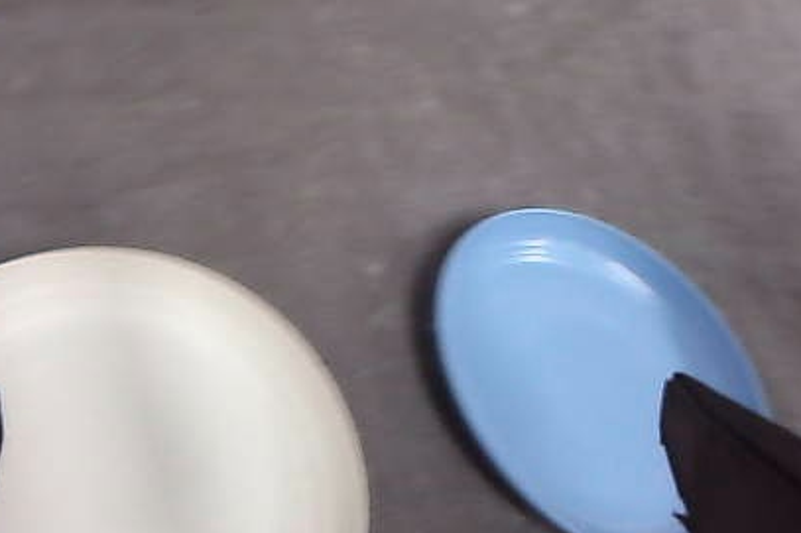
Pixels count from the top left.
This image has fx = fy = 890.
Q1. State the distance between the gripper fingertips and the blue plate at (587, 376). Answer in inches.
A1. ~15.5 in

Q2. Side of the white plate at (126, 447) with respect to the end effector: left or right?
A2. left

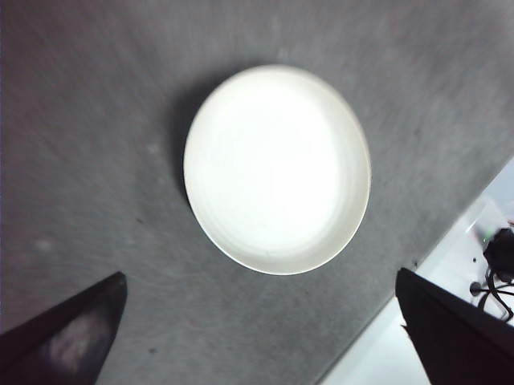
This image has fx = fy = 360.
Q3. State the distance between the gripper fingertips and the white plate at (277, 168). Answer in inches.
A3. ~10.6 in

